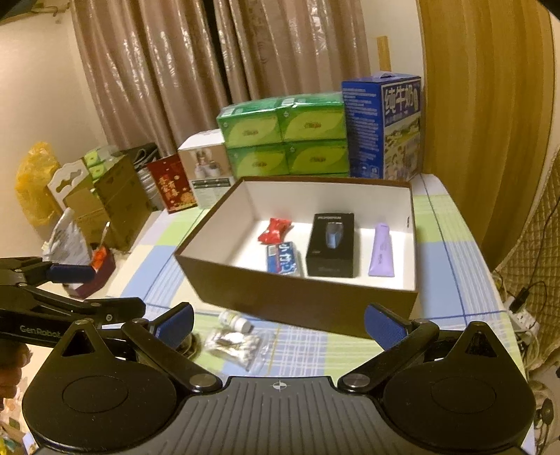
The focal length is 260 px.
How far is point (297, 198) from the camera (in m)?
0.514
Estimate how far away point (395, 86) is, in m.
0.417
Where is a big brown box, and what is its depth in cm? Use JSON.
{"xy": [121, 201], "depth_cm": 112.1}
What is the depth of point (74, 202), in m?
0.946
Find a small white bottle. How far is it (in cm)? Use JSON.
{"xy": [228, 318], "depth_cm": 38.2}
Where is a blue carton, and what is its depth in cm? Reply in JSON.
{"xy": [382, 103], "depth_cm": 40.9}
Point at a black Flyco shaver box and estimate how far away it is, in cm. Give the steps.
Pixel: (329, 256)
Endpoints: (308, 244), (353, 245)
Span in the image = √((353 − 308)² + (245 − 244)²) = 45 px
True span ≈ 7.5 cm
Distance from the camera = focal length × true span / span in the image = 260 × 7.5 / 45 = 43.3 cm
